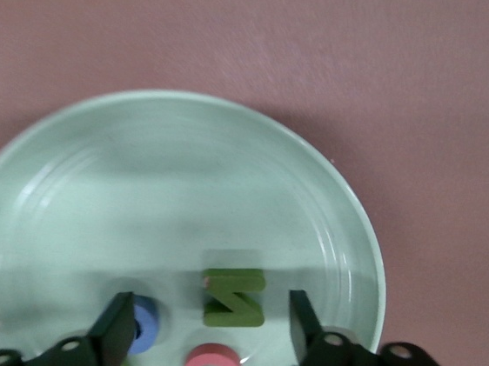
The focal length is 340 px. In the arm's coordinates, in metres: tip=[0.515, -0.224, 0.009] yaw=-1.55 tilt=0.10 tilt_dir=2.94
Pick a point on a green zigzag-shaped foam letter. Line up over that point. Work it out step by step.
Green zigzag-shaped foam letter: at (233, 297)
Where the gripper would land: (212, 297)
Error right in the picture ≈ 0.010 m
Error up in the picture ≈ 0.001 m
Picture right, in the arm's axes = (cos(yaw), sin(yaw)) = (cos(-1.55), sin(-1.55)) = (0.021, -1.000)
Picture up, in the arm's axes = (-sin(yaw), cos(yaw)) = (1.000, 0.021)
Move = error right * picture right + error up * picture up = 0.010 * (0.021, -1.000) + 0.001 * (1.000, 0.021) = (0.001, -0.010) m
Target = tip + move = (0.515, -0.224) + (0.001, -0.010) = (0.516, -0.234) m
Length of the move = sqrt(0.001^2 + (-0.010)^2) = 0.010 m
Lined up before the move (within 0.02 m)? 0.010 < 0.02, so yes
